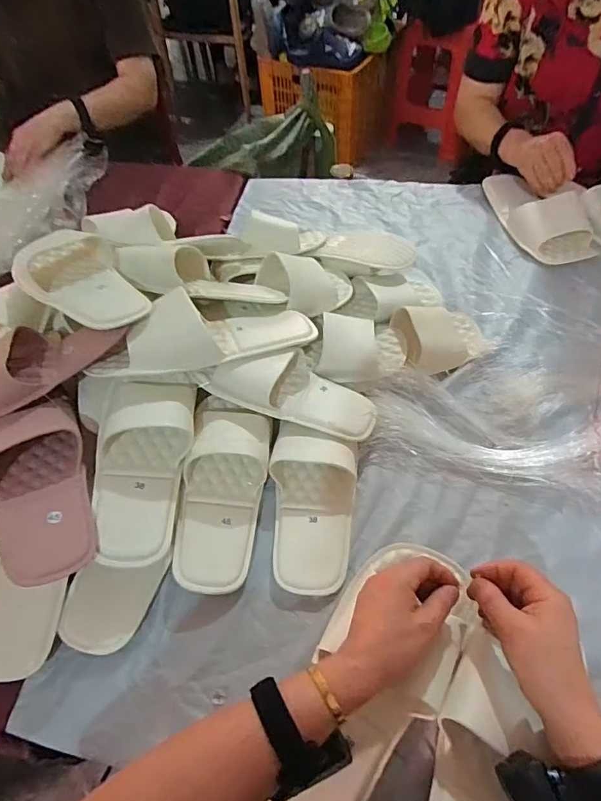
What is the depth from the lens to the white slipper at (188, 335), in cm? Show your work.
Opposite edges: (88, 375), (316, 330)
Real size across the view: about 27.5 cm
Apparent size = sqrt((316 - 88)^2 + (375 - 330)^2) = 232 px
Focal length: about 470 px
Depth = focal length * real size / apparent size = 470 * 27.5 / 232 = 55.7 cm
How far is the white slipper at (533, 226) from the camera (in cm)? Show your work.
Opposite edges: (483, 182), (597, 253)
Real size across the view: about 23.8 cm
Apparent size = sqrt((597 - 483)^2 + (253 - 182)^2) = 134 px
Depth = focal length * real size / apparent size = 470 * 23.8 / 134 = 83.5 cm
